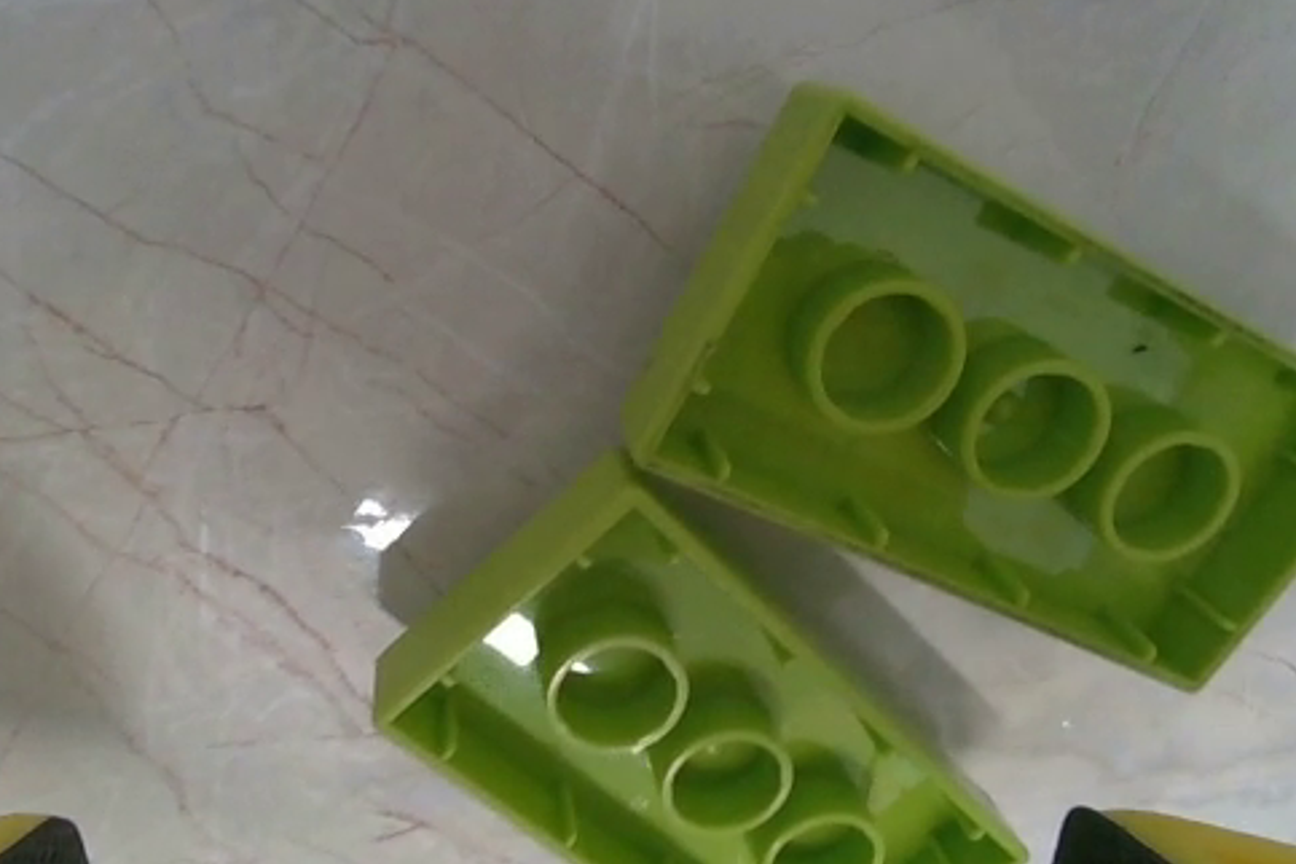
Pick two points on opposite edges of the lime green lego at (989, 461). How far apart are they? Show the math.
Actual size ≈ 3.1 cm
Opposite edges: (925, 575), (1110, 251)
Apparent size = √((1110 − 925)² + (575 − 251)²) = 373 px
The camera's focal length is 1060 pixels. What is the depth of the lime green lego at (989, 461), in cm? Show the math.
Distance = focal length × actual size / apparent size = 1060 × 3.1 / 373 = 8.8 cm
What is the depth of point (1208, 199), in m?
0.096
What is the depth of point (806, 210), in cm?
8.3
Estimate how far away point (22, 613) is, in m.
0.098
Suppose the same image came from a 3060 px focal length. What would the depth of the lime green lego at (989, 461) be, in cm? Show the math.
Distance = focal length × actual size / apparent size = 3060 × 3.1 / 373 = 25.4 cm
